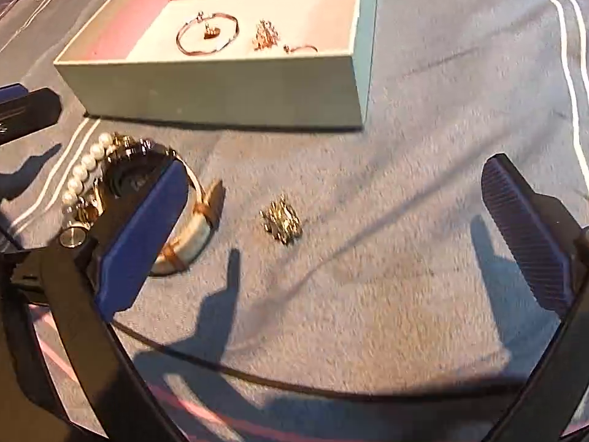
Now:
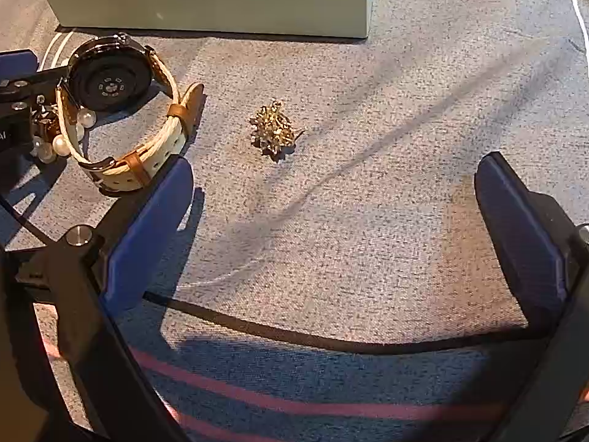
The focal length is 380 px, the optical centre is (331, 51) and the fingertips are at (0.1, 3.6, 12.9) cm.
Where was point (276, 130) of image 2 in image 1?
[285, 220]
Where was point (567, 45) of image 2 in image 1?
[552, 117]
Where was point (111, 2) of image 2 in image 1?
[134, 98]
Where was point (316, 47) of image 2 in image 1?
[319, 139]
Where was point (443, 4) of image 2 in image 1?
[433, 87]
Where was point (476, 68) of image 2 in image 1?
[460, 154]
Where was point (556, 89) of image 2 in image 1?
[537, 163]
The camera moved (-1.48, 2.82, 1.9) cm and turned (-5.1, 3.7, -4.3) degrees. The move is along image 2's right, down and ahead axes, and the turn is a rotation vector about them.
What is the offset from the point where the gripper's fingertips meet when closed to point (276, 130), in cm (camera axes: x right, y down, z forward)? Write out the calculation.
Same point in image 1: (285, 220)
Lens distortion: too large to triangulate
Estimated depth ≈ 13.0 cm
Right of the camera = (x - centre x) · depth / focal length = (276 - 331) · 13.0 / 380 = -1.9 cm
Down from the camera = (y - centre y) · depth / focal length = (130 - 51) · 13.0 / 380 = 2.7 cm
Offset = (right, down, depth) - fingertips = (-1.9, 2.7, 13.0) - (0.1, 3.6, 12.9) = (-2.0, -0.9, 0.1) cm
Would the fingertips close on that exact spot? maybe
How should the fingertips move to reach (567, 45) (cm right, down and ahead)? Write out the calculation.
Same point in image 1: (552, 117)
Lens distortion: too large to triangulate
Estimated depth ≈ 15.6 cm
Right of the camera ≈ 11.3 cm
Down from the camera ≈ -0.3 cm
Offset = (right, down, depth) - fingertips = (11.3, -0.3, 15.6) - (0.1, 3.6, 12.9) = (11.2, -3.9, 2.7) cm
Would the fingertips close on that exact spot? no
